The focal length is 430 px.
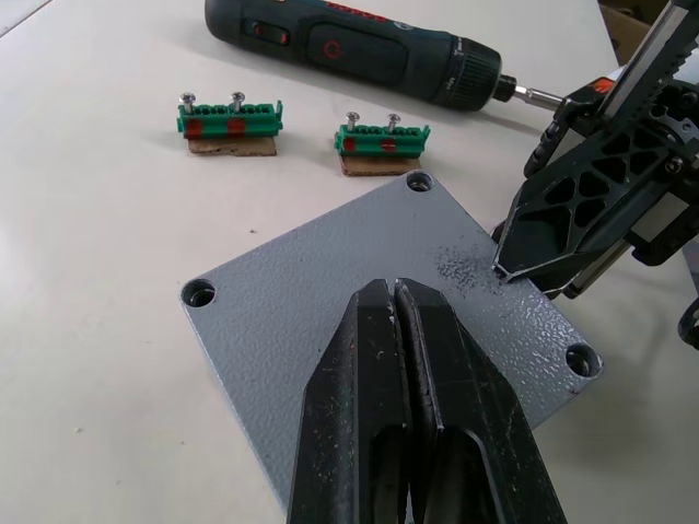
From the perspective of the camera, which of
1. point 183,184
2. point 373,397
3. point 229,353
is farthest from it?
point 183,184

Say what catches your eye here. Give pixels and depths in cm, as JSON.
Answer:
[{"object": "grey lid", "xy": [327, 283], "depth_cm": 11.2}]

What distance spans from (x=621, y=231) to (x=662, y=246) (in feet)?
0.096

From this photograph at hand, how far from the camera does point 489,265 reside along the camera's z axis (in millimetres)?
117

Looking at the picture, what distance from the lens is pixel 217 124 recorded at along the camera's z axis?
0.663ft

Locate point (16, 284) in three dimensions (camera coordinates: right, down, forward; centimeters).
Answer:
(-11.9, 0.8, 15.2)

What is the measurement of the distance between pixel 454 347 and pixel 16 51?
267 mm

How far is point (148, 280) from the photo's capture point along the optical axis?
16.4 centimetres

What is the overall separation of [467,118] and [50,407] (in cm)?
25.4

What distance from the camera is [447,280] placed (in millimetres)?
115

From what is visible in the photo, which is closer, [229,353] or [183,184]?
[229,353]

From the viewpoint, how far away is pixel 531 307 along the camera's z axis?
0.110 m

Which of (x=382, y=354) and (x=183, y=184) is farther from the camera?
(x=183, y=184)

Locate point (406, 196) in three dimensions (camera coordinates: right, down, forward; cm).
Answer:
(1.7, -2.0, 13.1)

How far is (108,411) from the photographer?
0.445 feet

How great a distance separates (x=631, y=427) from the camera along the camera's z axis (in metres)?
0.174

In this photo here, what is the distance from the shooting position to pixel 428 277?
115 millimetres

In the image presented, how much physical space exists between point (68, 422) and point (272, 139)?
150mm
